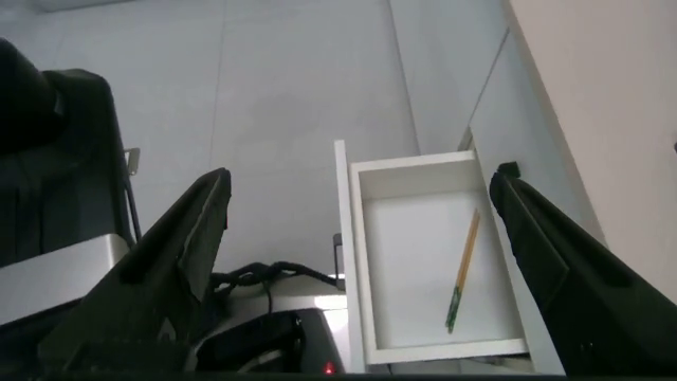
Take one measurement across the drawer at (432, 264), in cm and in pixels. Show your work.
True size ≈ 31.7 cm
Edge pixels: (425, 155), (438, 358)
Size in the image = √((438 - 425)² + (358 - 155)²) = 203 px
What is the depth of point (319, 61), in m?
1.371
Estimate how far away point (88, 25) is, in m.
1.768
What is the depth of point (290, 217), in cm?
113.4
